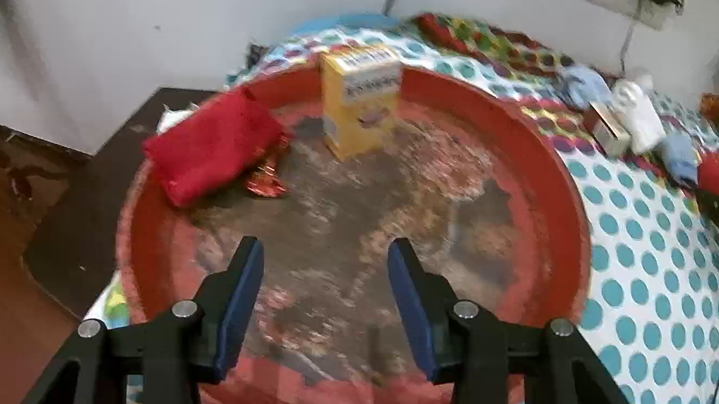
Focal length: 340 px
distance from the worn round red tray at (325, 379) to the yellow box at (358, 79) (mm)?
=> About 189 millimetres, straight-line.
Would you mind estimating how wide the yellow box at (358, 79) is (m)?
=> 0.057 metres or so.
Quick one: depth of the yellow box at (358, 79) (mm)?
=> About 224 millimetres from the camera.
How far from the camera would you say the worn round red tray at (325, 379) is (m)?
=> Approximately 0.151 metres.
